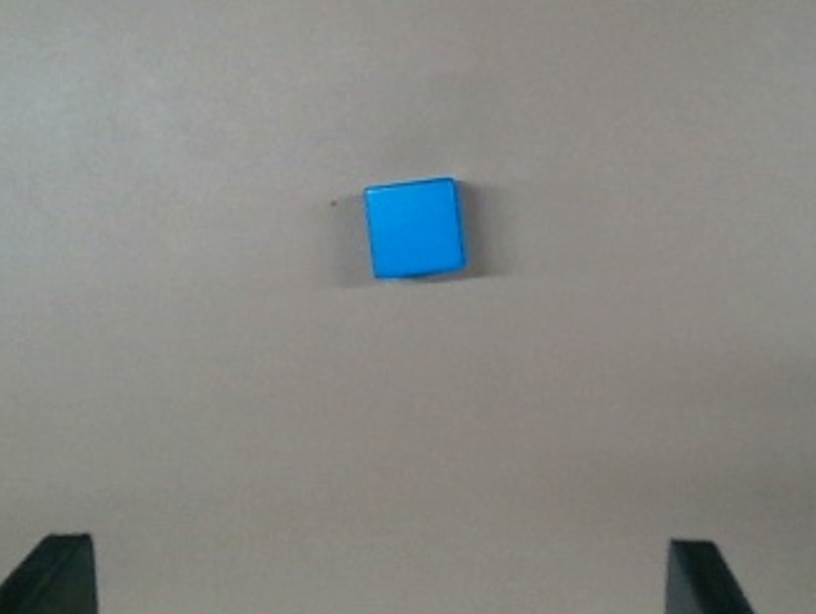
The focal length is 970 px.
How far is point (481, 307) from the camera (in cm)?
57.0
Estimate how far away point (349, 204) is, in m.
0.571
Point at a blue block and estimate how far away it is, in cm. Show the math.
Location: (414, 219)
Edge pixels: (368, 235), (460, 223)
Span in the image = √((460 − 368)² + (235 − 223)²) = 93 px
Real span ≈ 5.0 cm
Distance = focal length × real span / span in the image = 970 × 5.0 / 93 = 52.2 cm
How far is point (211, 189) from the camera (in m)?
0.575
